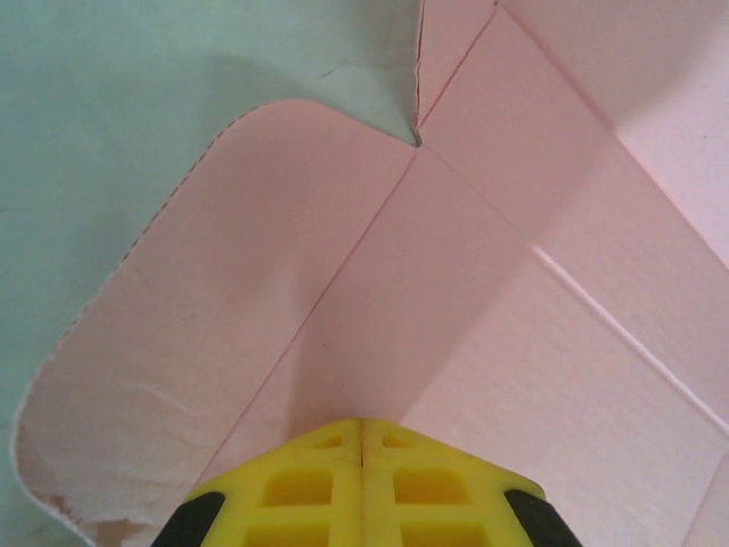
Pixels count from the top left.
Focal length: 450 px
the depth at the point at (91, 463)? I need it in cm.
8 cm.
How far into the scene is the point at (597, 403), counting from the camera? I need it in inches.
Approximately 5 in.
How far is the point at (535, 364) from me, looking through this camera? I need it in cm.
That's 11 cm.
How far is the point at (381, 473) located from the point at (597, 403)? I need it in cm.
Estimated: 8 cm.
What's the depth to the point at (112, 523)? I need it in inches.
The depth is 3 in.
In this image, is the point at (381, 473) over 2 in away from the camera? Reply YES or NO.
YES.
